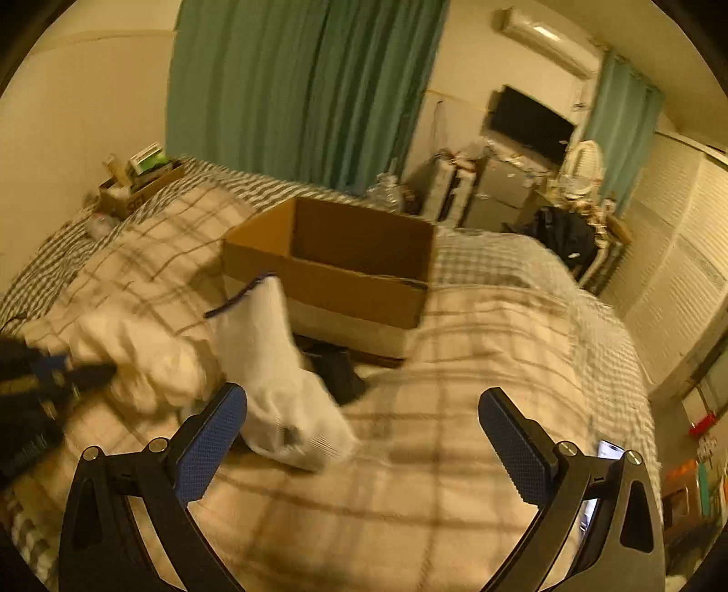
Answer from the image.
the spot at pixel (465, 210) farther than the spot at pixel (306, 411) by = 179.1 centimeters
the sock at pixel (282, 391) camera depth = 14.6 centimeters
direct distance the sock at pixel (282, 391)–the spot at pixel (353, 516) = 8.3 centimeters
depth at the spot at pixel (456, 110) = 177.5 centimeters
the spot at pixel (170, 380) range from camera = 16.4 centimeters
